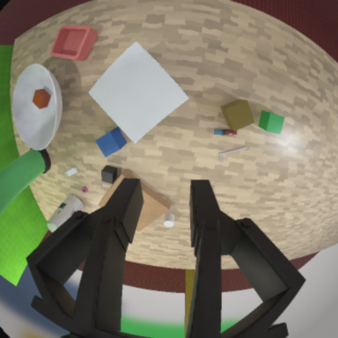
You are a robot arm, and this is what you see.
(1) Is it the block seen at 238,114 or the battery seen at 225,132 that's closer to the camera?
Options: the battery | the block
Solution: the block
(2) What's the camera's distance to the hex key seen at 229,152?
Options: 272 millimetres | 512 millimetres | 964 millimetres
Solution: 272 millimetres
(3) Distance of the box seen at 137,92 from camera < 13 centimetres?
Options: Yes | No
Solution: No
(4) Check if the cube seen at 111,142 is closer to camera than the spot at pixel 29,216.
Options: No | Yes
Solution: Yes
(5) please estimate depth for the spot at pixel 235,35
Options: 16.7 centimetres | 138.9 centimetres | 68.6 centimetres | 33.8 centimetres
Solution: 16.7 centimetres
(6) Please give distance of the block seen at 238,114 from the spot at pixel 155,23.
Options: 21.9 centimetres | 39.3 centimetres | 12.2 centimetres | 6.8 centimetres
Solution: 21.9 centimetres
